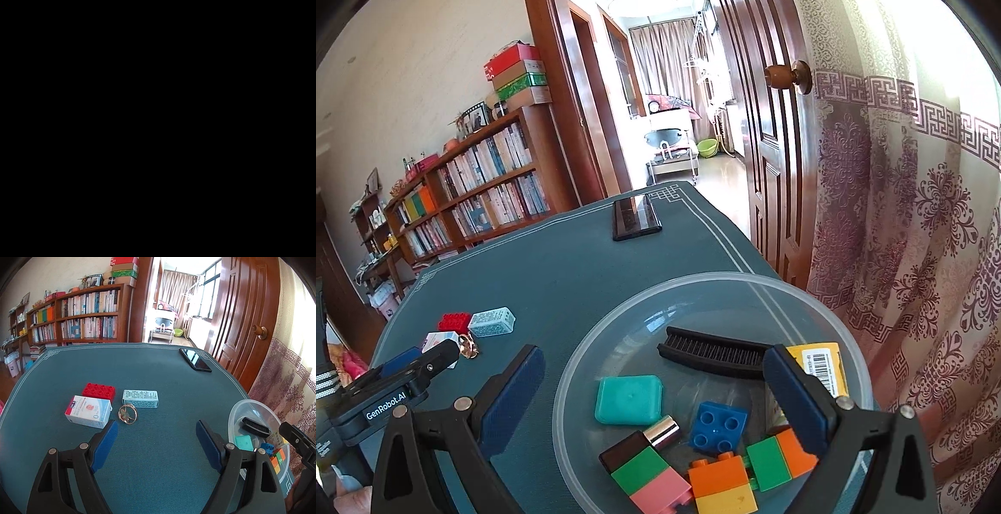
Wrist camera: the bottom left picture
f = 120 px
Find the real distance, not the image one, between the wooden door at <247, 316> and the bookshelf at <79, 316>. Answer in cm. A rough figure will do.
137 centimeters
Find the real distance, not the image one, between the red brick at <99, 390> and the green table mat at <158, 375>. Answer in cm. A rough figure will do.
16 centimeters
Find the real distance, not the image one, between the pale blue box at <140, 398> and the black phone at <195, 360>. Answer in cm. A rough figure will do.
30 centimeters
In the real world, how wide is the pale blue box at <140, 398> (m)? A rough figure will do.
0.03 meters
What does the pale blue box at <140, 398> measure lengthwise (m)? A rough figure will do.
0.07 meters
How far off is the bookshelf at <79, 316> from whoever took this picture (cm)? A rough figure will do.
84 centimeters
